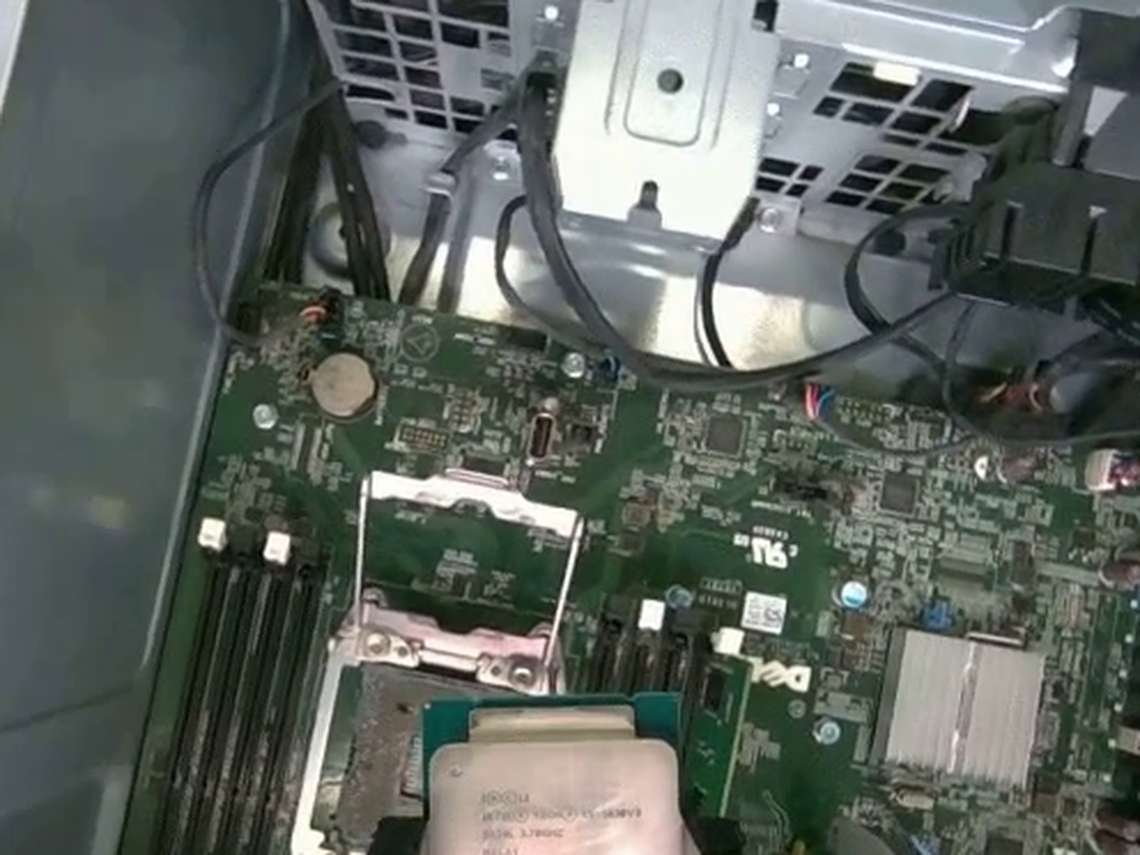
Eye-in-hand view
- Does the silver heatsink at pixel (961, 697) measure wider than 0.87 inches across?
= yes
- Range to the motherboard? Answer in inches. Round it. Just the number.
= 11
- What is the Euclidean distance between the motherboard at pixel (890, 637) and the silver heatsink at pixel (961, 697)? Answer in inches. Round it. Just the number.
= 1
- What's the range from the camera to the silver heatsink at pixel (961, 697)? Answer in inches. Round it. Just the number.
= 11
